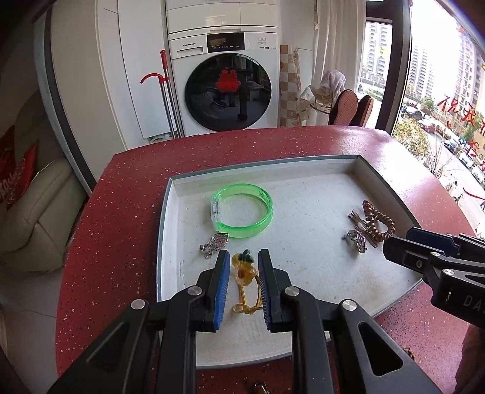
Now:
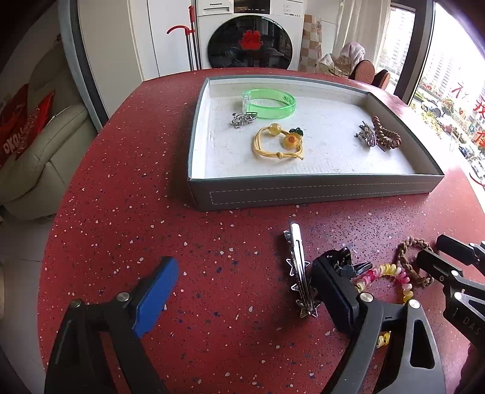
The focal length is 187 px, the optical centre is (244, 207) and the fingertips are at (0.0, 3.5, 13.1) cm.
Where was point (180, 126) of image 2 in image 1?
[148, 250]
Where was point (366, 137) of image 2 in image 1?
[356, 238]
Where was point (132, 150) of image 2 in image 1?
[108, 276]
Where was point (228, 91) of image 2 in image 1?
[197, 189]
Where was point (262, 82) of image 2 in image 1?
[234, 173]
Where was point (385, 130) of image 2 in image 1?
[377, 213]
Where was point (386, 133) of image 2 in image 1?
[379, 218]
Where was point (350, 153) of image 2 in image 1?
[334, 272]
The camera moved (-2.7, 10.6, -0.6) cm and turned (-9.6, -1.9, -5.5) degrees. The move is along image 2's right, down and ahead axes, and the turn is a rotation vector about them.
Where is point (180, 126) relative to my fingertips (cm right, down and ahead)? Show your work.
Match in image 1: (148, 250)
Lens distortion: too large to triangulate
Estimated depth ≈ 21.2 cm
Right of the camera ≈ -8.1 cm
Down from the camera ≈ -10.2 cm
Offset = (right, down, depth) - fingertips = (-8.1, -10.2, 21.2) - (0.0, 3.5, 13.1) = (-8.1, -13.7, 8.1) cm
Would the fingertips close on that exact spot? no
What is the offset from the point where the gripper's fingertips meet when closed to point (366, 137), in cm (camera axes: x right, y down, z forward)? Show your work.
Match in image 1: (356, 238)
Lens distortion: too large to triangulate
Estimated depth ≈ 18.9 cm
Right of the camera ≈ 15.6 cm
Down from the camera ≈ -8.9 cm
Offset = (right, down, depth) - fingertips = (15.6, -8.9, 18.9) - (0.0, 3.5, 13.1) = (15.6, -12.4, 5.8) cm
Would the fingertips close on that exact spot? no
